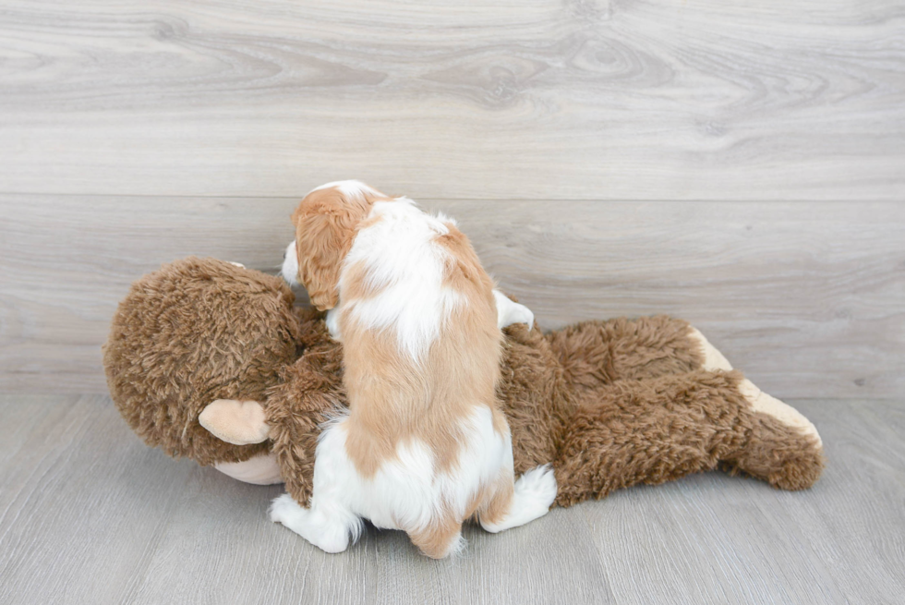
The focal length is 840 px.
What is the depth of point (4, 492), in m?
0.70
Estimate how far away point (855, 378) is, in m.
0.87
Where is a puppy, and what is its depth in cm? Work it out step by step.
Pixel: (406, 378)
Opposite edges: (368, 187), (440, 555)
Span in pixels = √((440 - 368)² + (555 - 187)²) = 375 px
Actual span ≈ 27.4 cm
Distance from the camera = focal length · actual span / span in pixels = 840 · 27.4 / 375 = 61.4 cm
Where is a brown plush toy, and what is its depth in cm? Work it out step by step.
Pixel: (552, 391)
Opposite edges: (103, 357), (813, 429)
Span in pixels = √((813 - 103)² + (429 - 357)²) = 714 px
Actual span ≈ 58.6 cm
Distance from the camera = focal length · actual span / span in pixels = 840 · 58.6 / 714 = 68.9 cm
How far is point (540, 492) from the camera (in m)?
0.68
